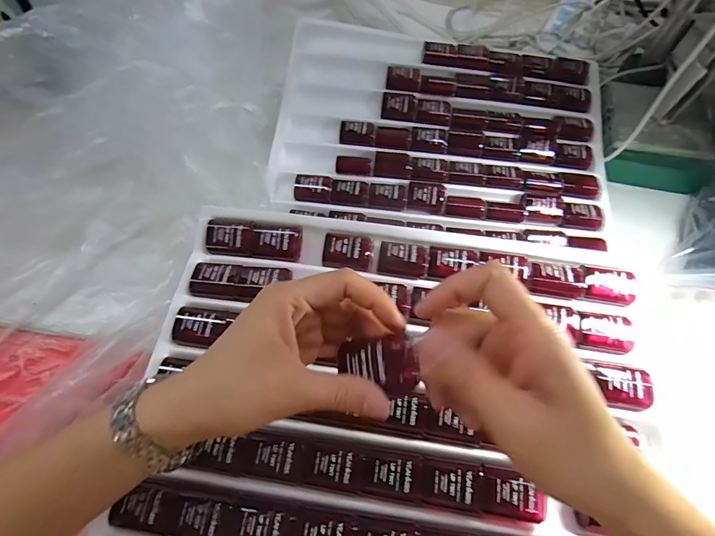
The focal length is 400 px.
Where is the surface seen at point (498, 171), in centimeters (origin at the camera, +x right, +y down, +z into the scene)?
(16.1, -11.0, 45.9)

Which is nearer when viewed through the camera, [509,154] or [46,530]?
[46,530]

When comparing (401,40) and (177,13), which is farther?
(401,40)

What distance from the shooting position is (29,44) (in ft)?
1.181

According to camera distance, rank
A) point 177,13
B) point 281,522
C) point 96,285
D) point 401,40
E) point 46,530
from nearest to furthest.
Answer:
point 46,530, point 281,522, point 177,13, point 96,285, point 401,40

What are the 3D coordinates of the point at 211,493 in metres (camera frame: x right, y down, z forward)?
(-0.095, 0.147, 0.261)

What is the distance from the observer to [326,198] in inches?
17.71

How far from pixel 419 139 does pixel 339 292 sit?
1.065 ft

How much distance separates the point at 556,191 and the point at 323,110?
292mm

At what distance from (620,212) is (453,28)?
0.392 metres

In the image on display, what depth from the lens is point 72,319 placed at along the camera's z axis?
444 mm

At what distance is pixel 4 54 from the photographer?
358 millimetres

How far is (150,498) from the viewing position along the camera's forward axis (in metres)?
0.265

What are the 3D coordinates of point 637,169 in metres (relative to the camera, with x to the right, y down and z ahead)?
(0.364, -0.128, 0.522)

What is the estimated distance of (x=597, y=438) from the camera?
160mm

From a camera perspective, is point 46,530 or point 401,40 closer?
point 46,530

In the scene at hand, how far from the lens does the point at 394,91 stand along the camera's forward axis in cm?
49.5

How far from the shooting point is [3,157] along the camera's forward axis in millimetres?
390

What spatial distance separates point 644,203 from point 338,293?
0.464 meters

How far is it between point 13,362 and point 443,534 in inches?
17.81

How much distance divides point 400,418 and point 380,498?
51 mm

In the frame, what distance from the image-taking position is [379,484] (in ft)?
0.872

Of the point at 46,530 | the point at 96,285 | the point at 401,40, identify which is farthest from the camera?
the point at 401,40
